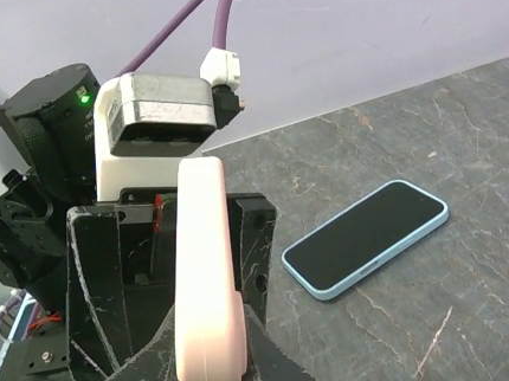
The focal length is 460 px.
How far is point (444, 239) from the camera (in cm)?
41.2
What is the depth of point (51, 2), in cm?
60.6
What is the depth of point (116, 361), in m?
0.212
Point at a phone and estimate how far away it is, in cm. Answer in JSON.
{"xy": [384, 224], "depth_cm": 43.4}
